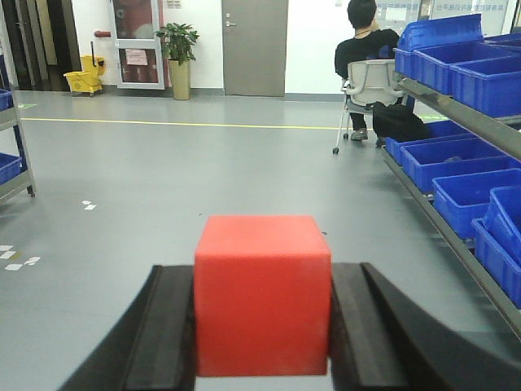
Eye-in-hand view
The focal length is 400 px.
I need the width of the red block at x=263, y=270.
3.2 cm

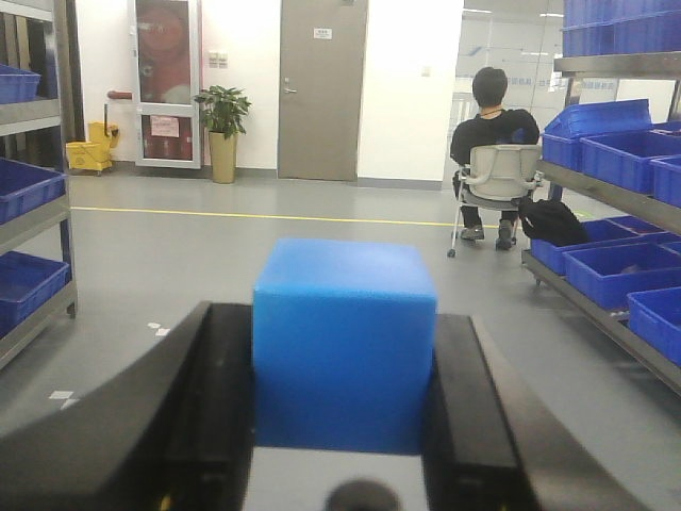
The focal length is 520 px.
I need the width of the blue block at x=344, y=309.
3.1 cm

